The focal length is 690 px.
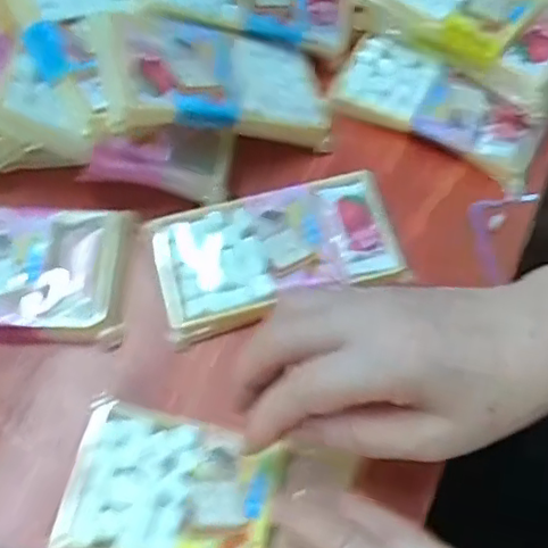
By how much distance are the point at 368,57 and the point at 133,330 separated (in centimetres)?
23.6

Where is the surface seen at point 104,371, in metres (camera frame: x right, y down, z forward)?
(-0.088, 0.050, 0.356)

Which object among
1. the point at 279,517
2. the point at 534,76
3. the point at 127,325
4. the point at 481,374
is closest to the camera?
the point at 481,374

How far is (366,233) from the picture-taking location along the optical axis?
38.7 centimetres

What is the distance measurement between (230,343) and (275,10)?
0.21 meters

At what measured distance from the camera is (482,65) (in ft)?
1.37

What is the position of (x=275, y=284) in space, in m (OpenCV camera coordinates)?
(0.001, 0.006, 0.366)

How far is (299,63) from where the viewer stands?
43.1cm

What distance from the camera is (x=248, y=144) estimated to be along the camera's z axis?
41.3 centimetres

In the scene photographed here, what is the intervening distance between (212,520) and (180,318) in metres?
0.10

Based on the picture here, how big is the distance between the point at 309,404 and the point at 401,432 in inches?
1.56

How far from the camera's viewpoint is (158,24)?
1.293ft

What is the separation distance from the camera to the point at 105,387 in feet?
1.16

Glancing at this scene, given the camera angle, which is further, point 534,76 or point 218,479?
point 534,76

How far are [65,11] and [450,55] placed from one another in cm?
23.3

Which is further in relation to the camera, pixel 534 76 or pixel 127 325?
pixel 534 76

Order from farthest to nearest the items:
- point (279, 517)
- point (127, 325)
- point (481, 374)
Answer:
1. point (127, 325)
2. point (279, 517)
3. point (481, 374)

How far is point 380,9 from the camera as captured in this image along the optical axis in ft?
1.43

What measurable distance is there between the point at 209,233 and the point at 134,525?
0.16 meters

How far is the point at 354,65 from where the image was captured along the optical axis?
444 millimetres

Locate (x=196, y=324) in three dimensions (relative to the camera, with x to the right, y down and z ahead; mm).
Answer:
(-41, 27, 361)

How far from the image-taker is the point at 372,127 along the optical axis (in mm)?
431

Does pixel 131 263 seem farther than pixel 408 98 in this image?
No
